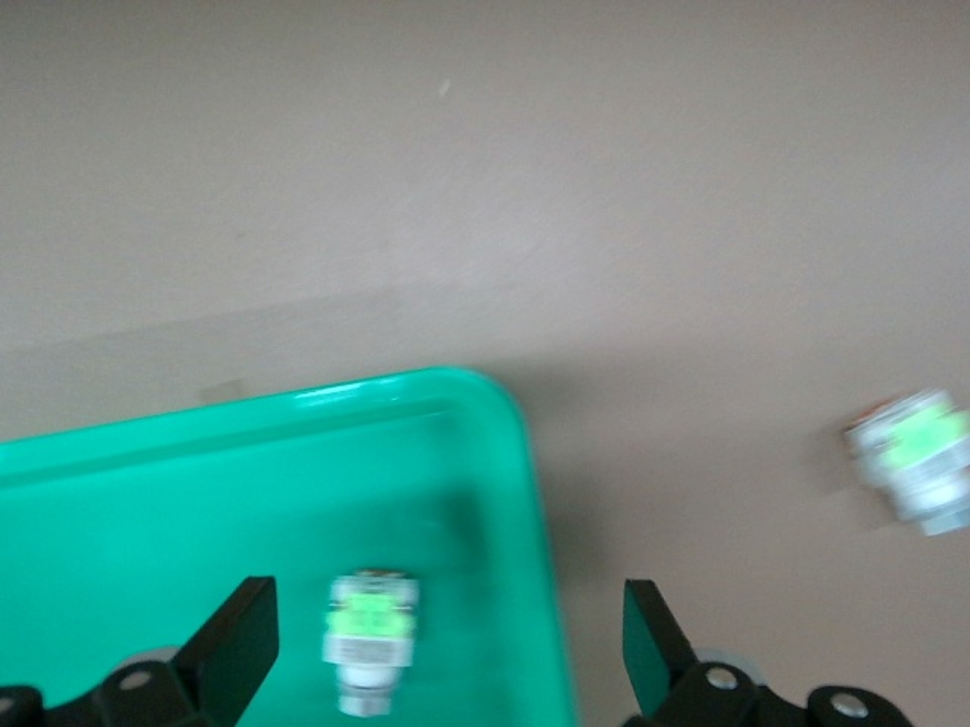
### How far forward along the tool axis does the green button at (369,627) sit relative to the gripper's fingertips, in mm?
Looks like 120 millimeters.

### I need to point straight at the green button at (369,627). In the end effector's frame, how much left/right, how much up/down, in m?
It's 0.05 meters to the left and 0.08 meters down in the gripper's frame.

